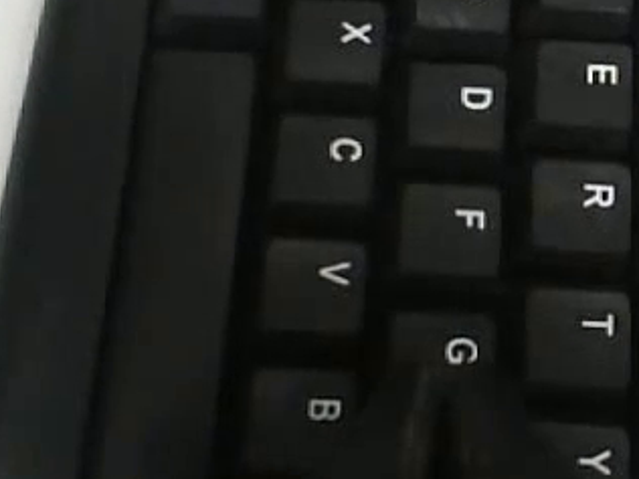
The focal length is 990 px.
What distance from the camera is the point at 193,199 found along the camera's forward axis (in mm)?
149

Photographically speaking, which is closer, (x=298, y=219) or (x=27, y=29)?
(x=298, y=219)

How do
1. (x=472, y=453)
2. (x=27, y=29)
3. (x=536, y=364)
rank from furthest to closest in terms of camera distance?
(x=27, y=29) > (x=536, y=364) > (x=472, y=453)

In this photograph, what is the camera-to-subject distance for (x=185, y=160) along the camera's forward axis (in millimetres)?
151

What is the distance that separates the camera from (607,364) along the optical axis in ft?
0.447

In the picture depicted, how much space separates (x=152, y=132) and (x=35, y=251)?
0.96 inches

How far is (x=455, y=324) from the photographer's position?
0.459ft

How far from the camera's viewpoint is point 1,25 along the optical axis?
0.177 m

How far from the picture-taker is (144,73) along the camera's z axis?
6.18 inches

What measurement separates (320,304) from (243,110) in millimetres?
32

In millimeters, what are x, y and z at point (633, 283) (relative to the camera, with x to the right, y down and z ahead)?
(45, 7, 141)

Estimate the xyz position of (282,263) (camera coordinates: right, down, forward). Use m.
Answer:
(-0.005, 0.003, 0.145)

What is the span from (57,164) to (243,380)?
44 millimetres

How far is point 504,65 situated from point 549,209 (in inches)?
0.96

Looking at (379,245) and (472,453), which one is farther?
(379,245)

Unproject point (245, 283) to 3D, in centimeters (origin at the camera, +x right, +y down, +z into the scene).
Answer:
(-1.1, 0.6, 14.6)

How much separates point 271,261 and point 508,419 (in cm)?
5.5

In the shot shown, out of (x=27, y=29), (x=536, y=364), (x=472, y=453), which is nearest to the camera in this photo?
(x=472, y=453)

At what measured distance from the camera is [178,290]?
0.146m

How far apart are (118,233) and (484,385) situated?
0.066 m

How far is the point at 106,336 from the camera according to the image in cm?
14.8

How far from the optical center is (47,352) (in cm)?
14.9

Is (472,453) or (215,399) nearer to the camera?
(472,453)
